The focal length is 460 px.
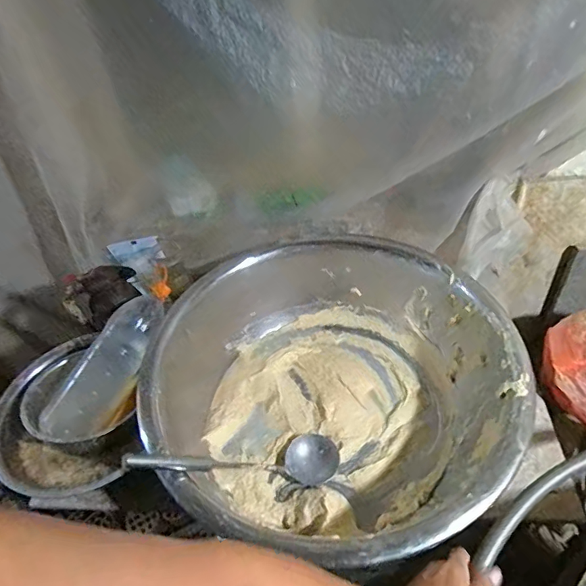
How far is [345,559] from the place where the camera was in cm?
53.3

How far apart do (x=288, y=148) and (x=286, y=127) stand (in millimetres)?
44

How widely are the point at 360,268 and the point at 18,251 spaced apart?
0.937m

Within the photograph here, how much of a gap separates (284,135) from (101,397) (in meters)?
0.591

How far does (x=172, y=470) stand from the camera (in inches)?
24.15

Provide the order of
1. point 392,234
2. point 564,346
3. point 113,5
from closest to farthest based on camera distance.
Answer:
point 113,5 → point 564,346 → point 392,234

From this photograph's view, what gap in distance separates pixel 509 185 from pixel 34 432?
0.965 m

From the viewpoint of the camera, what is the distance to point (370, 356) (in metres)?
0.937

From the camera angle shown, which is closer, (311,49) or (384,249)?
(311,49)

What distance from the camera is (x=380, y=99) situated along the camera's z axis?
80.1 cm

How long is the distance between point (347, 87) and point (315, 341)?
48.8 centimetres

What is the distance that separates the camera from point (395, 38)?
2.406ft

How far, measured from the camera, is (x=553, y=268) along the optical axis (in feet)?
3.444

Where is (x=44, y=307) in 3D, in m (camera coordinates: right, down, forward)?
(-0.761, 0.046, 1.403)

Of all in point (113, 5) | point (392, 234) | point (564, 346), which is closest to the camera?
point (113, 5)

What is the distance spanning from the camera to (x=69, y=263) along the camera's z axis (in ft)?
4.133

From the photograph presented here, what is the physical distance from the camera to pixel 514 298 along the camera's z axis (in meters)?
1.125

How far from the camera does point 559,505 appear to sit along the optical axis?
71.6cm

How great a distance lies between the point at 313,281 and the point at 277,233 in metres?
0.153

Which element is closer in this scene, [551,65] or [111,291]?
[551,65]

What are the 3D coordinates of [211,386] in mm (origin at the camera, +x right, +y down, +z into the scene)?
(-161, 185, 899)

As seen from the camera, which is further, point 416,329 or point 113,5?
point 416,329

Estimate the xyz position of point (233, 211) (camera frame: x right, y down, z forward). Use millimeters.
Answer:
(-136, -184, 1051)
